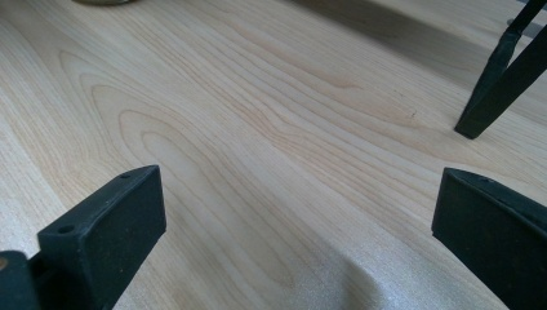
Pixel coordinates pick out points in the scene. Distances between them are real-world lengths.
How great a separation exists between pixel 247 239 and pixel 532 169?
21.6 centimetres

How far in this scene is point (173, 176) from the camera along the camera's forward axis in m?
0.17

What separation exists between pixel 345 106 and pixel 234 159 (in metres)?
0.10

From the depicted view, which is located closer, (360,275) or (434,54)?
(360,275)

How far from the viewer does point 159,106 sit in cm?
20.4

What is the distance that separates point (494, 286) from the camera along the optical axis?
2.98 inches

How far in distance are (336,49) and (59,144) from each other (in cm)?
24.5

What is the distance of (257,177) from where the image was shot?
175mm

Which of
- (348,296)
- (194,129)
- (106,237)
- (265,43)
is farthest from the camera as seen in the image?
(265,43)

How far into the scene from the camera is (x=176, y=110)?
0.20m

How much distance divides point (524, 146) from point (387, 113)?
0.11 metres

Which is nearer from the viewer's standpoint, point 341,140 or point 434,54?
point 341,140

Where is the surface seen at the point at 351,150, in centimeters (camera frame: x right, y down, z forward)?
(5.6, -0.3, 19.9)

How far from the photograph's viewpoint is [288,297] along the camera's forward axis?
0.13 meters

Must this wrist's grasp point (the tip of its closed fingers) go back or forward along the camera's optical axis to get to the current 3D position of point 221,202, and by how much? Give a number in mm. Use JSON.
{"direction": "forward", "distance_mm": 48}

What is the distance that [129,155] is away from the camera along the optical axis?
0.17 metres

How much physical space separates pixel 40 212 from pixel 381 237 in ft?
0.61

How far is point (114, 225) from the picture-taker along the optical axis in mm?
64

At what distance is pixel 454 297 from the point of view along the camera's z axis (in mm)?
142

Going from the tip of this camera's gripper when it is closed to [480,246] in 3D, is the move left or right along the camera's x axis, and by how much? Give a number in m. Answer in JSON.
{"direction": "right", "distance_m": 0.050}

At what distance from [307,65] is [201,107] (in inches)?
4.33

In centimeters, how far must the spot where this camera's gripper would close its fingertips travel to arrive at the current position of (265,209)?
5.6

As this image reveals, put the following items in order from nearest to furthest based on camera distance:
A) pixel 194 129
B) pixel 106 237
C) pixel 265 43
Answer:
pixel 106 237 → pixel 194 129 → pixel 265 43

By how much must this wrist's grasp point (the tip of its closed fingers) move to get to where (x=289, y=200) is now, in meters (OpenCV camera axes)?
(0.001, 0.021, 0.055)

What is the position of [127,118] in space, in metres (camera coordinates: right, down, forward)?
(-0.101, -0.025, 0.193)

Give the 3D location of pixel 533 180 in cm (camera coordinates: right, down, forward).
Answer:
(18.7, 1.8, 20.0)

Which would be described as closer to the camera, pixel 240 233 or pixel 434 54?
pixel 240 233
